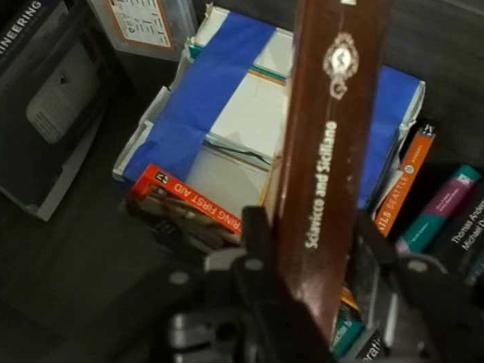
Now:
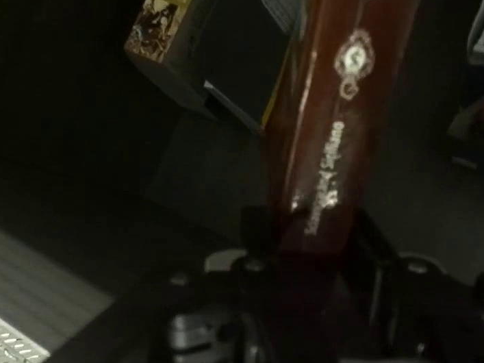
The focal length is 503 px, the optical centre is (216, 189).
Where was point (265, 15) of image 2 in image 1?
[36, 127]
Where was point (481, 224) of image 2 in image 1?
hidden
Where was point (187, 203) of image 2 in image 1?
out of view
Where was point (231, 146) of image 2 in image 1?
[7, 220]
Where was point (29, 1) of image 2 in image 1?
out of view
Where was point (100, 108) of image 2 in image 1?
out of view
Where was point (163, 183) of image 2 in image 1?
out of view
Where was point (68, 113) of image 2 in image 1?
out of view
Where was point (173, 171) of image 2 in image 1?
out of view
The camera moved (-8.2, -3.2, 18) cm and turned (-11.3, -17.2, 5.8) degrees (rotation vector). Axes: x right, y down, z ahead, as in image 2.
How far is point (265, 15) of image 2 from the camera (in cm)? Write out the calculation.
Same point in image 1: (36, 127)
Lens distortion: small
Corrected for the turn = (36, 127) rotated by (11.3, 17.2, -5.8) degrees = (180, 40)
Disparity in x = 180 - 265 = -85 px
Pixels from centre = 180 - 216 = -36 px
Depth = (focal length × move right - pixels from centre × move ahead) / disparity = (503 × (-8.2) - (-36) × 18) / (-85) = (-4124.6 - (-648)) / (-85) = -3476.6 / (-85) = 40.9 cm
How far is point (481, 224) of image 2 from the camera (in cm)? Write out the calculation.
Same point in image 1: hidden, so can't triangulate
Depth ≈ 43.4 cm
